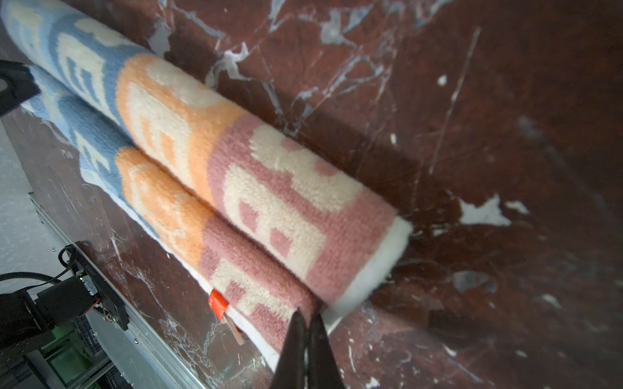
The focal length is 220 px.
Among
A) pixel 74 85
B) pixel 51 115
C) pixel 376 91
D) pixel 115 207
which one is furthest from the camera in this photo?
pixel 115 207

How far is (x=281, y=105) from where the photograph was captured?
8.8 cm

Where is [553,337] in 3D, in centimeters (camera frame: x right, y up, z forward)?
(7.5, -4.0, 6.5)

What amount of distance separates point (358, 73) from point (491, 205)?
5.4 centimetres

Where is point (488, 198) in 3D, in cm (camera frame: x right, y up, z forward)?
(5.3, -0.1, 6.3)

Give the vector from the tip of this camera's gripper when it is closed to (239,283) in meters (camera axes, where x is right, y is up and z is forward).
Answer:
(-0.028, 0.013, 0.005)

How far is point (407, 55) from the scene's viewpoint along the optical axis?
0.203 ft

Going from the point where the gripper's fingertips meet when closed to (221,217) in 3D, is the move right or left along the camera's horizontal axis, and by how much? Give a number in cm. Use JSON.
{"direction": "left", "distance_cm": 3.7}

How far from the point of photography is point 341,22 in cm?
6.8

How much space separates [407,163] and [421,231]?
0.023 m

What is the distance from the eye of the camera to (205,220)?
102 mm

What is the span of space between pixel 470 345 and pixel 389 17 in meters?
0.105

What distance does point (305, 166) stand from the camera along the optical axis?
0.072 m

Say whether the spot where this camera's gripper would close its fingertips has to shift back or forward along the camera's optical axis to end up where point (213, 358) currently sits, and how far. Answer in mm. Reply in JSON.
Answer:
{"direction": "forward", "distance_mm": 127}

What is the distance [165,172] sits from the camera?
11.1cm

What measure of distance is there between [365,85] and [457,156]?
0.034 meters

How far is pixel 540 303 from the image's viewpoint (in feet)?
0.211

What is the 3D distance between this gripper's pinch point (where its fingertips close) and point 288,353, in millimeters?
26

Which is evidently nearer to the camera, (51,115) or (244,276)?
(244,276)

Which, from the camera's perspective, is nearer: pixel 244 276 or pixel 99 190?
pixel 244 276

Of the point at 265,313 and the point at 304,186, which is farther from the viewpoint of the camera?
the point at 265,313

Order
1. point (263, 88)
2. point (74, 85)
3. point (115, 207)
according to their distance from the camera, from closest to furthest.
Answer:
point (263, 88) → point (74, 85) → point (115, 207)

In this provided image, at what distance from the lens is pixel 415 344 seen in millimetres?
92

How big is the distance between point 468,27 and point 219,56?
0.296 ft

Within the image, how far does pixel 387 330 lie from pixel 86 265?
1.729 ft

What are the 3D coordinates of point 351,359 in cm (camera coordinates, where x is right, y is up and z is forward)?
(2.5, -8.0, 11.5)

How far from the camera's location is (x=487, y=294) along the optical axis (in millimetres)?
71
